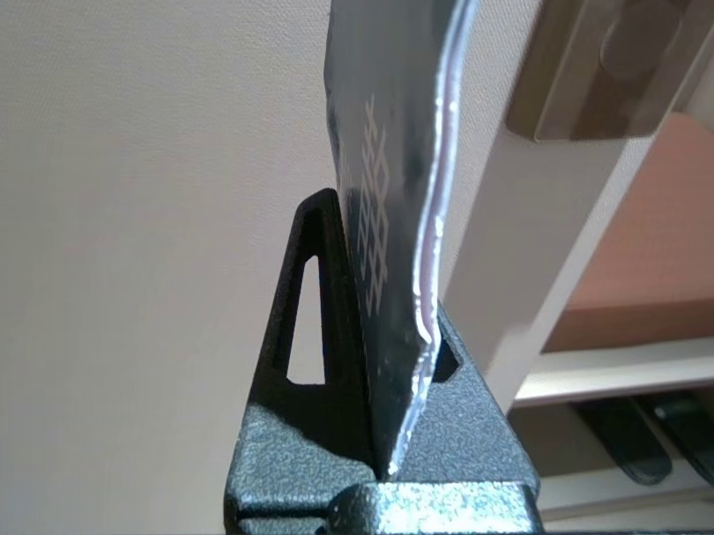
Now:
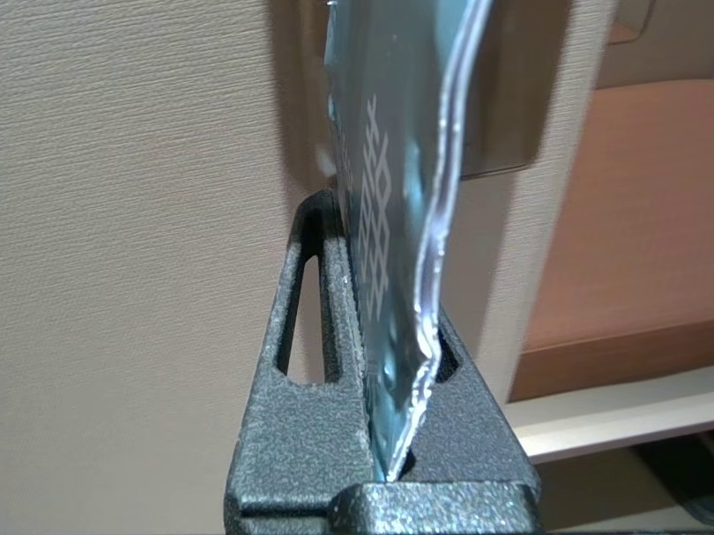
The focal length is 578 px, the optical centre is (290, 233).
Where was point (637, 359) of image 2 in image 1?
[616, 327]
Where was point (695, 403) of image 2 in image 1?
[655, 368]
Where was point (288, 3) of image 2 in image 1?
[549, 24]
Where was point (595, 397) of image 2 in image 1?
[579, 356]
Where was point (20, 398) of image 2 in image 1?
[267, 267]
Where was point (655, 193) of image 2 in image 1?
[637, 199]
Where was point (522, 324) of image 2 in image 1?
[589, 259]
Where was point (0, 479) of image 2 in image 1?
[219, 332]
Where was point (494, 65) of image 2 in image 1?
[650, 76]
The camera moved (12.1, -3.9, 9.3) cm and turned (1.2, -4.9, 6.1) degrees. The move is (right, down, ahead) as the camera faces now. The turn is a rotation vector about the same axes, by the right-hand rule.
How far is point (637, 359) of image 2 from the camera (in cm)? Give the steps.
In image 1: (616, 327)
Lens distortion: small
With the camera's turn undone = (616, 327) rotated by (-1.2, 4.9, -6.1) degrees = (695, 305)
Parallax in x = 695 − 637 = 58 px
Pixels from centre = 695 − 290 = 405 px
Depth = (focal length × move right − pixels from centre × move ahead) / parallax = (578 × 12.1 − 405 × 9.3) / 58 = (6993.8 − 3766.5) / 58 = 3227.3 / 58 = 55.6 cm
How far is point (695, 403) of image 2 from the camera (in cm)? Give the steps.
In image 1: (655, 368)
Lens distortion: small
With the camera's turn undone = (655, 368) rotated by (-1.2, 4.9, -6.1) degrees = (744, 345)
Parallax in y = 345 − 403 = -58 px
Pixels from centre = 345 − 233 = 112 px
Depth = (focal length × move down − pixels from centre × move ahead) / parallax = (578 × (-3.9) − 112 × 9.3) / (-58) = (-2254.2 − 1041.6) / (-58) = -3295.8 / (-58) = 56.8 cm
